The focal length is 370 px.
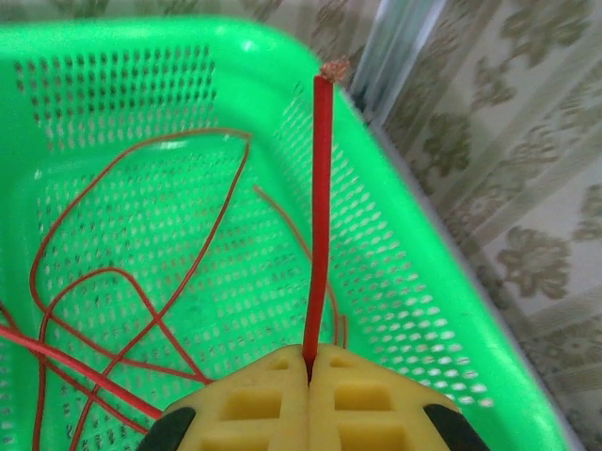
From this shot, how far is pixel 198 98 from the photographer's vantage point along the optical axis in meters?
0.310

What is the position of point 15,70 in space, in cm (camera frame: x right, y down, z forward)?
(-18.6, -10.0, 23.5)

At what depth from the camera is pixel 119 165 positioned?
0.298m

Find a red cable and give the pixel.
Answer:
(317, 216)

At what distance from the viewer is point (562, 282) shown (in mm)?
295

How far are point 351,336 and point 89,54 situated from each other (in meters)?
0.266

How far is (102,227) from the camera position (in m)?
0.269

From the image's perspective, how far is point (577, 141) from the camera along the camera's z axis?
261mm

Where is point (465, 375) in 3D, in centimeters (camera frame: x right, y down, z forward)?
(8.4, 7.9, 19.1)

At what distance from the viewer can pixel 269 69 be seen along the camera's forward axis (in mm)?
289

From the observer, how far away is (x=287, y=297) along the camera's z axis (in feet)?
0.890

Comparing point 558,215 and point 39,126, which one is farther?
point 558,215

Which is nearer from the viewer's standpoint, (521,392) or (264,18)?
(521,392)

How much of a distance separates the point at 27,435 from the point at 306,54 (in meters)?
0.295

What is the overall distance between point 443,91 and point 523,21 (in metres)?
0.094

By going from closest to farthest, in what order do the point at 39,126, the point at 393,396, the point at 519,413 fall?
the point at 393,396
the point at 519,413
the point at 39,126

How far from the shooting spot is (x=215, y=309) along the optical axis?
256mm

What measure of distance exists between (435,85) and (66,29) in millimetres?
320
